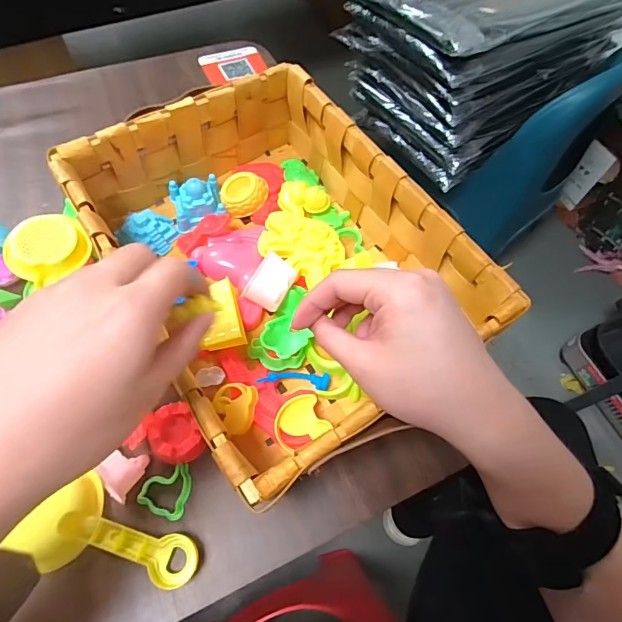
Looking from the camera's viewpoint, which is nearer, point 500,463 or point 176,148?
point 500,463

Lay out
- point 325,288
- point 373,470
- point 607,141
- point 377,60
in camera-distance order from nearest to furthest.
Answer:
point 325,288 < point 373,470 < point 377,60 < point 607,141

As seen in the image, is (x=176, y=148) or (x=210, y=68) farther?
(x=210, y=68)

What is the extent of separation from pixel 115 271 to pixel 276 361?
0.171 m

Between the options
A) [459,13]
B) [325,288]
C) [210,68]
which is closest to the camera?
[325,288]

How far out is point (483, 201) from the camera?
2.989 ft

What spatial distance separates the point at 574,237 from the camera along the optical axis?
4.058 feet

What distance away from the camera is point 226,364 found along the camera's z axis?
0.348 metres

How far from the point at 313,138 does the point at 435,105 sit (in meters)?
0.469

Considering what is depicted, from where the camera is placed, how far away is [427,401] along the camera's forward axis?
226 millimetres

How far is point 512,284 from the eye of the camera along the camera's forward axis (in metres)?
0.303

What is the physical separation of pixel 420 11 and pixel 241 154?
522 mm

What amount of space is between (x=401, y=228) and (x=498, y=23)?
557 millimetres

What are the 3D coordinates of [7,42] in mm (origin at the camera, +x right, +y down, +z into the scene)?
(-757, -669, 1045)

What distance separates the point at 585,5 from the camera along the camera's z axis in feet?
2.377

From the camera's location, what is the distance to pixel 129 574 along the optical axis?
0.290 metres

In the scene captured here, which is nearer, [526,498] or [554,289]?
[526,498]

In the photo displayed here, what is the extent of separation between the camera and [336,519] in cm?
31.4

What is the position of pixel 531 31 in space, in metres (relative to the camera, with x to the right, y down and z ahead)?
(0.378, -0.479, 0.718)

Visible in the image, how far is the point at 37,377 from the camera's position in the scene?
16.2 centimetres

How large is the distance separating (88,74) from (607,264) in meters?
1.283

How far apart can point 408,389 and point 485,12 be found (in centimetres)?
76.5

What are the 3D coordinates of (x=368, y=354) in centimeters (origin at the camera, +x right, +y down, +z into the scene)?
(3.3, 2.5, 24.0)
